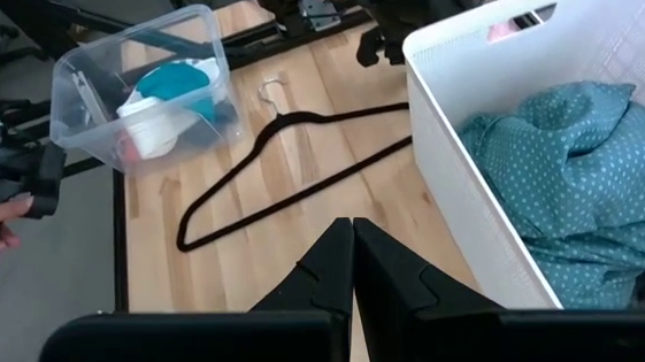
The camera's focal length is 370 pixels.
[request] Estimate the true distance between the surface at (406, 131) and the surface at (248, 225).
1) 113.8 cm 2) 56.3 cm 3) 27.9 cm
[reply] 3
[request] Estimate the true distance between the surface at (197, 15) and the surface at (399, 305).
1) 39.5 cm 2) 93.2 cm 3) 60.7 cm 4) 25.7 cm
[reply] 3
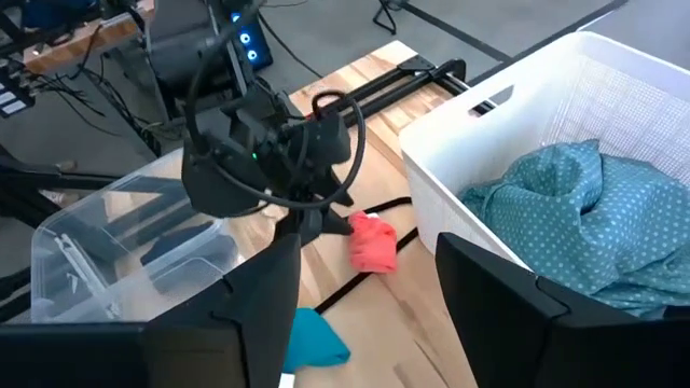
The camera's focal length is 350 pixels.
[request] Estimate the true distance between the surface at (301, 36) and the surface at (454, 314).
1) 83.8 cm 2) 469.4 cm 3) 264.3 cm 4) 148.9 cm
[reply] 3
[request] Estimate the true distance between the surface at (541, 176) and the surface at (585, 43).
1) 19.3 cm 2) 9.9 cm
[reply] 1
